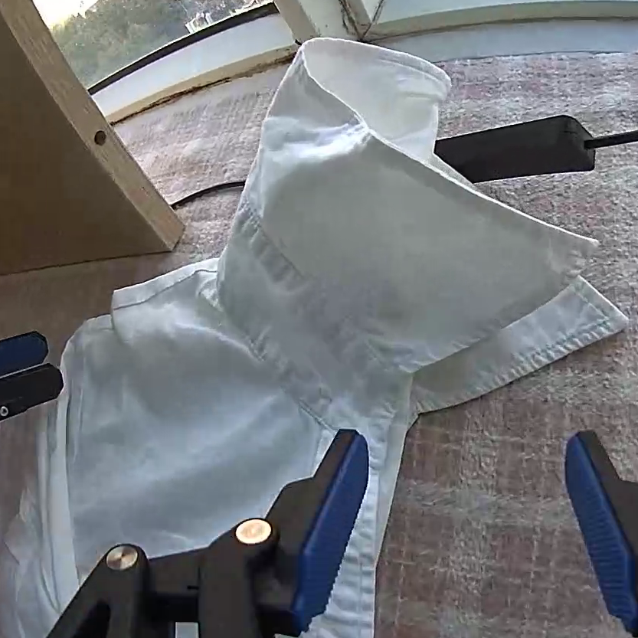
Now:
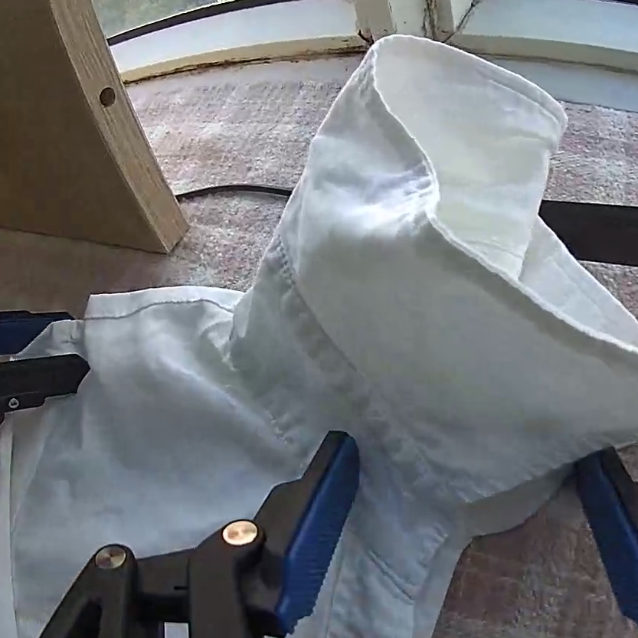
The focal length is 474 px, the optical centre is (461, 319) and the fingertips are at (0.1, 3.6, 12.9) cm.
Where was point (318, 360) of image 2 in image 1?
[282, 281]
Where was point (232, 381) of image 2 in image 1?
[222, 321]
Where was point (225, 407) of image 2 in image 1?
[221, 344]
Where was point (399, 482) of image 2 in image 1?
[353, 374]
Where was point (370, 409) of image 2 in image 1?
[325, 313]
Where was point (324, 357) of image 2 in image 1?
[287, 278]
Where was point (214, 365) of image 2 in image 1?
[209, 313]
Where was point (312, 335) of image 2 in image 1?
[276, 262]
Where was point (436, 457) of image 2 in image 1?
[381, 341]
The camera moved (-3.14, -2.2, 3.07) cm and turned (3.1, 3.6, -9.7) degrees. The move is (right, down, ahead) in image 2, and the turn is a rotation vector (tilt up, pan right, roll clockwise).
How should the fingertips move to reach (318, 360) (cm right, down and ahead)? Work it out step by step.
Same point in image 1: (282, 281)
Lens distortion: too large to triangulate
Depth ≈ 11.5 cm
Right of the camera = (x − centre x) × depth ÷ focal length = (318 − 461) × 11.5 ÷ 474 = -3.5 cm
Down from the camera = (y − centre y) × depth ÷ focal length = (360 − 319) × 11.5 ÷ 474 = 1.0 cm
Offset = (right, down, depth) − fingertips = (-3.5, 1.0, 11.5) − (0.1, 3.6, 12.9) = (-3.6, -2.6, -1.4) cm
Between the fingers? no
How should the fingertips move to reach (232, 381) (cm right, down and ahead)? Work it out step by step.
Same point in image 1: (222, 321)
Lens distortion: too large to triangulate
Depth ≈ 12.9 cm
Right of the camera ≈ -6.8 cm
Down from the camera ≈ 1.9 cm
Offset = (right, down, depth) − fingertips = (-6.8, 1.9, 12.9) − (0.1, 3.6, 12.9) = (-6.9, -1.7, 0.0) cm
Between the fingers? no
